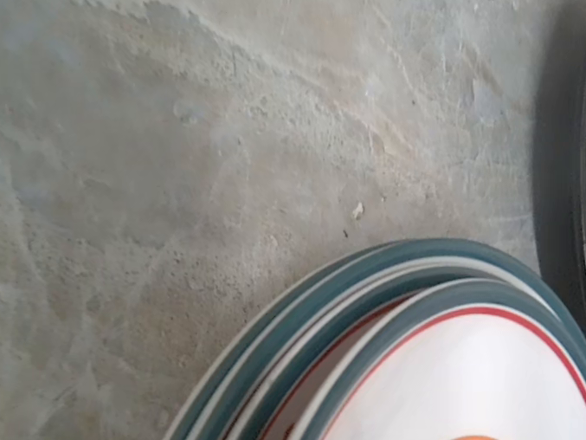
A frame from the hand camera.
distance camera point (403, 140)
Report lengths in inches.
7.1

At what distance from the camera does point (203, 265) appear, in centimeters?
13.2

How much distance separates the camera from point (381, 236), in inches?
6.6

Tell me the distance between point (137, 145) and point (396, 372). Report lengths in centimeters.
7.1

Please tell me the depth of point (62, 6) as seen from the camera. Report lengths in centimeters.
12.4

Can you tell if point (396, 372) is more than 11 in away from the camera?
no

